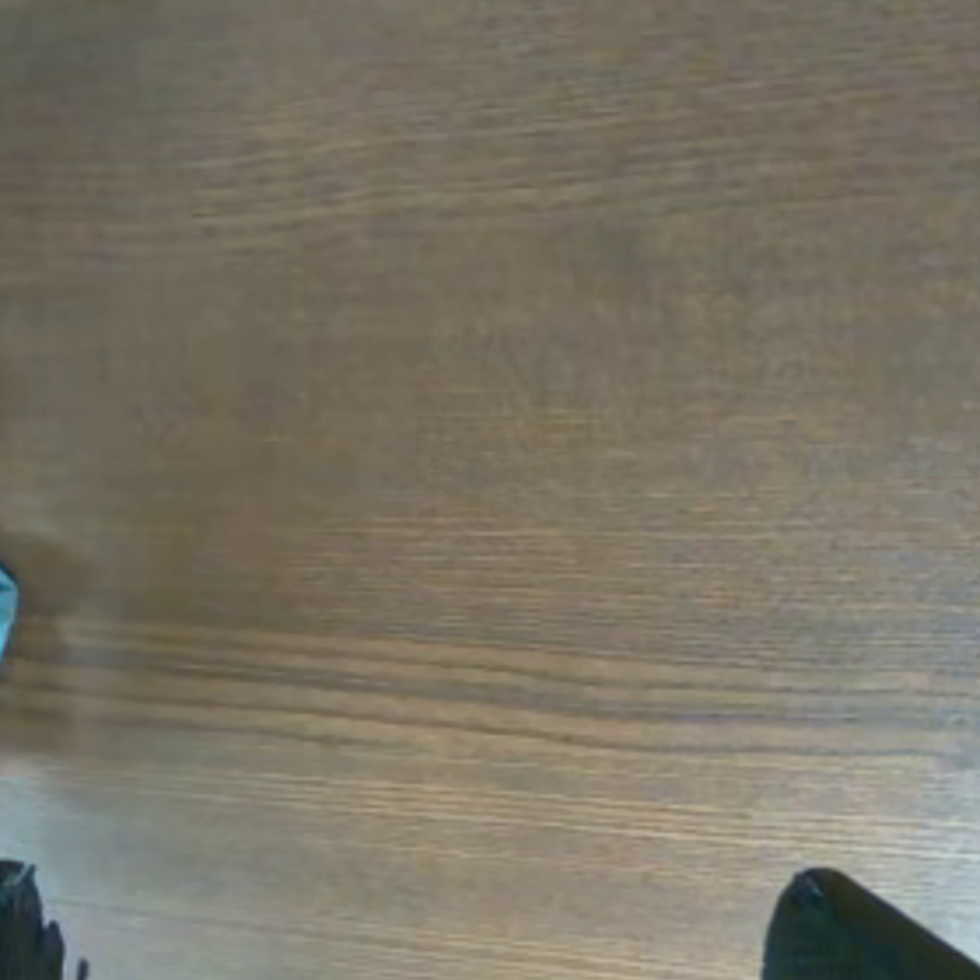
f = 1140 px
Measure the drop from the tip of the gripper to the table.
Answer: 0.276 metres
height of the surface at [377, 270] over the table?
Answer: 0.000 metres
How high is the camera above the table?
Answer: 0.368 metres
